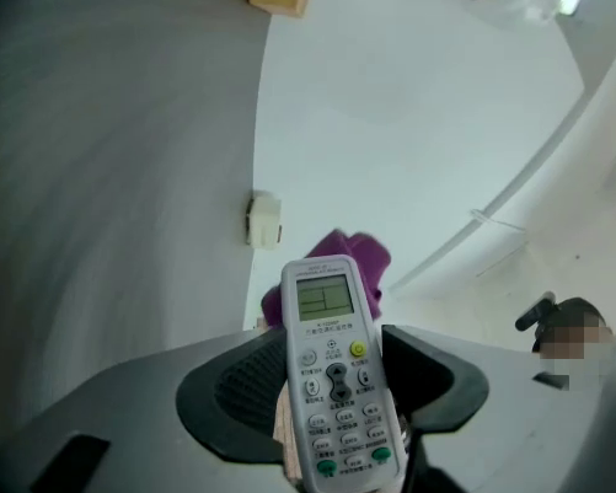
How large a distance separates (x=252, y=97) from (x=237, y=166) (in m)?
0.195

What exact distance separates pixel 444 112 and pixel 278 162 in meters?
0.636

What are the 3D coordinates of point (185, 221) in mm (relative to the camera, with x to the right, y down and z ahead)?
(-163, -31, 224)

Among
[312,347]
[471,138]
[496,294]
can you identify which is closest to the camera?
[312,347]

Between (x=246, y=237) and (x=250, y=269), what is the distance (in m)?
0.265

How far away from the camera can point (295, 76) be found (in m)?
0.414

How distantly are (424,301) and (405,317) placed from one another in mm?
426

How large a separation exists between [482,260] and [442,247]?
2.163 ft

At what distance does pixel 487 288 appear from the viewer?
1.547 metres

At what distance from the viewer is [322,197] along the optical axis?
0.799 meters

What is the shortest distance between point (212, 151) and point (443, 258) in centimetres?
156.5

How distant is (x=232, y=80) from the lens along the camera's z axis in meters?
0.248

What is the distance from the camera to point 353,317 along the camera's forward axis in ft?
0.337

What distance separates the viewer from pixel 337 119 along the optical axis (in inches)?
20.56

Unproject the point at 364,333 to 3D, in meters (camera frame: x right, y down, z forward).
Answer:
(0.032, 0.052, 0.101)

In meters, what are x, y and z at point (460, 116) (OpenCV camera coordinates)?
(0.541, -0.474, 0.447)

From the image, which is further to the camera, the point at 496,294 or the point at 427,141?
the point at 496,294

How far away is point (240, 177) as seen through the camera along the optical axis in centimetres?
50.1

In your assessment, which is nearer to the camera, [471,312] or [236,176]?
[236,176]

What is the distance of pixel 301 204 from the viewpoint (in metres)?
0.835

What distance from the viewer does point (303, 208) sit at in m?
0.855

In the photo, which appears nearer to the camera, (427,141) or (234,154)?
(234,154)

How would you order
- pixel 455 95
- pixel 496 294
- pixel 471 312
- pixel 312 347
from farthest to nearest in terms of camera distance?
pixel 471 312 → pixel 496 294 → pixel 455 95 → pixel 312 347
